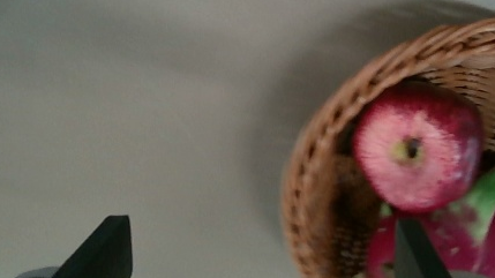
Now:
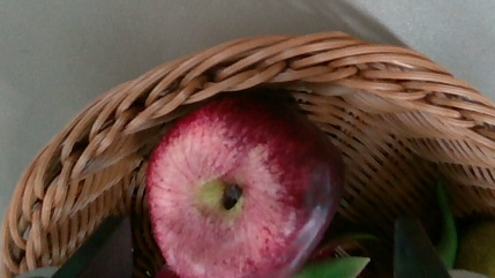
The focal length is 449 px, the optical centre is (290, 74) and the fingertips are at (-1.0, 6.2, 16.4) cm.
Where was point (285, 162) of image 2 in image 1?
[439, 115]
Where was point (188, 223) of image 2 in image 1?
[393, 172]
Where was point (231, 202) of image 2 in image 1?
[414, 151]
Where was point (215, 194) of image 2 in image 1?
[402, 150]
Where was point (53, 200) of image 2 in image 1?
[307, 189]
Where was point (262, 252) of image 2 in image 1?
[445, 173]
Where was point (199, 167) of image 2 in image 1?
[387, 137]
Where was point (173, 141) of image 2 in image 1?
[364, 127]
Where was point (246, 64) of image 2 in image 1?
[392, 67]
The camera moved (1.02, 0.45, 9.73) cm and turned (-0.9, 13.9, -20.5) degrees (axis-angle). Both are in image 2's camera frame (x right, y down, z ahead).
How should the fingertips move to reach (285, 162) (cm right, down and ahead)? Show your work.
Same point in image 1: (439, 115)
Lens distortion: small
With the camera's turn undone = (439, 115) rotated by (0.9, -13.9, 20.5) degrees = (306, 135)
Disparity in y = 135 - 162 = -27 px
Pixels from centre = 135 - 74 = 61 px
Depth = (focal length × move down - pixels from centre × move ahead) / disparity = (449 × 0.45 - 61 × 9.73) / (-27) = (202.05 - 593.53) / (-27) = -391.48 / (-27) = 14.5 cm
Right of the camera = (x - centre x) × depth / focal length = (285 - 290) × 14.5 / 449 = -0.2 cm
Down from the camera = (y - centre y) × depth / focal length = (162 - 74) × 14.5 / 449 = 2.8 cm
From the fingertips = (right, down, depth) - fingertips = (-0.2, 2.8, 14.5) - (-1.0, 6.2, 16.4) = (0.8, -3.4, -1.9) cm
Is that point where the fingertips would close? no
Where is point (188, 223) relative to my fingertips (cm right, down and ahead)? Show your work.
Same point in image 1: (393, 172)
Lens distortion: small
With the camera's turn undone = (393, 172) rotated by (0.9, -13.9, 20.5) degrees = (246, 173)
Disparity in x = 246 - 188 = 58 px
Pixels from centre = 246 - 290 = -44 px
Depth = (focal length × move right - pixels from centre × move ahead) / disparity = (449 × 1.02 - (-44) × 9.73) / 58 = (457.98 - (-428.12)) / 58 = 886.1 / 58 = 15.3 cm
Right of the camera = (x - centre x) × depth / focal length = (188 - 290) × 15.3 / 449 = -3.5 cm
Down from the camera = (y - centre y) × depth / focal length = (223 - 74) × 15.3 / 449 = 5.1 cm
From the fingertips = (right, down, depth) - fingertips = (-3.5, 5.1, 15.3) - (-1.0, 6.2, 16.4) = (-2.5, -1.1, -1.1) cm
Is that point where the fingertips would close? maybe
